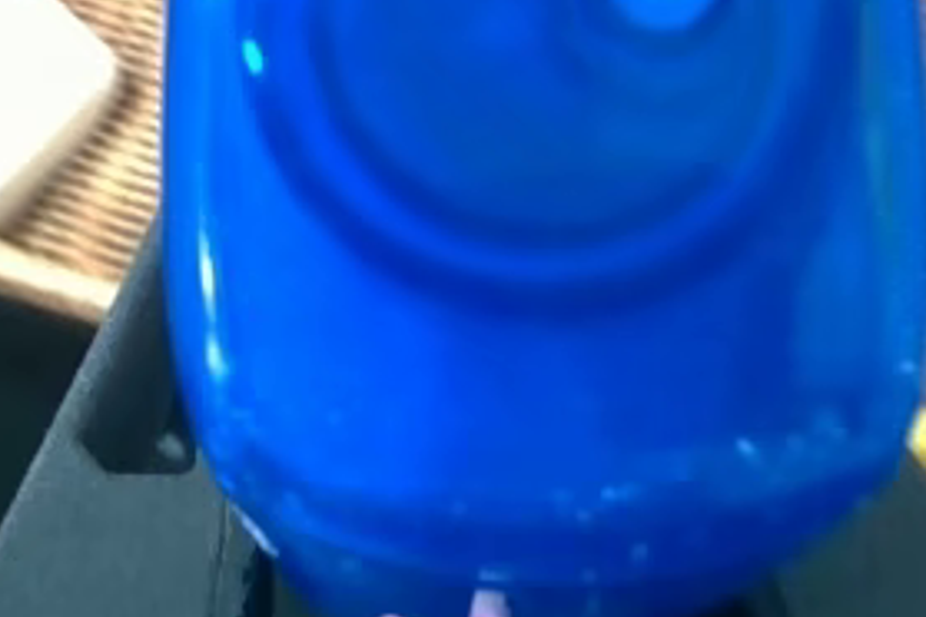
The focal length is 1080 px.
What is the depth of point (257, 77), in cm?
6.3
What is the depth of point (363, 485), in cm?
6.1
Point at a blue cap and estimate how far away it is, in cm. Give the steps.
Position in the image: (549, 223)
Edges: (166, 127), (923, 112)
Span in pixels = √((923 - 166)² + (127 - 112)²) = 757 px
Real span ≈ 4.5 cm
Distance = focal length · real span / span in pixels = 1080 · 4.5 / 757 = 6.4 cm
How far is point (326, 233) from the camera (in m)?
0.062
